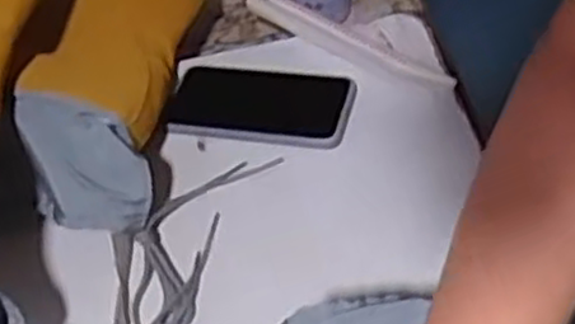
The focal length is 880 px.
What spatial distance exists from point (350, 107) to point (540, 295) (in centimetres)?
38.8

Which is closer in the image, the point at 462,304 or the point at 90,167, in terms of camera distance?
the point at 462,304

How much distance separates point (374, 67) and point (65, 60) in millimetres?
266

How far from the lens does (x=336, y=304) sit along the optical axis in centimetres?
50.0

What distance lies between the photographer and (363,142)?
754mm

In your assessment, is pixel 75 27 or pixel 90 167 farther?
pixel 75 27

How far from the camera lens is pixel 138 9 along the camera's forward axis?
80.5 cm

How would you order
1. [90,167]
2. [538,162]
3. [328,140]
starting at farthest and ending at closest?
[328,140]
[90,167]
[538,162]

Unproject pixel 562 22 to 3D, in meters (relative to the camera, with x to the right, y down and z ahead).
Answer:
(0.124, -0.063, 0.391)

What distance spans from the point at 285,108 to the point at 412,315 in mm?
301

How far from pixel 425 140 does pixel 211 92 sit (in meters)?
0.190

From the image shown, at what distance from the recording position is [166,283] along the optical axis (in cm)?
66.7

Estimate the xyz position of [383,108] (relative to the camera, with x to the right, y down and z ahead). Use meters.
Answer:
(0.082, -0.046, 0.751)

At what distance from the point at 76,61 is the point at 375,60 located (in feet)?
0.850

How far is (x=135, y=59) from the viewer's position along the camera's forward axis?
79.3cm

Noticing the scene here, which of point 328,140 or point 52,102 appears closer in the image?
point 52,102

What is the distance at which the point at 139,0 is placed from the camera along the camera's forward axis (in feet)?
2.652

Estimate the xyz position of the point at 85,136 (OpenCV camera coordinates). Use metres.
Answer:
(-0.148, -0.019, 0.656)

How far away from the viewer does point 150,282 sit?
0.670m

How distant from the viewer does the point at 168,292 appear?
664 millimetres

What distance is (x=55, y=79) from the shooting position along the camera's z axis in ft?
2.461

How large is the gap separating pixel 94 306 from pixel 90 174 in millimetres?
97

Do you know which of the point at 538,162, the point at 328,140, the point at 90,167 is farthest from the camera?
the point at 328,140
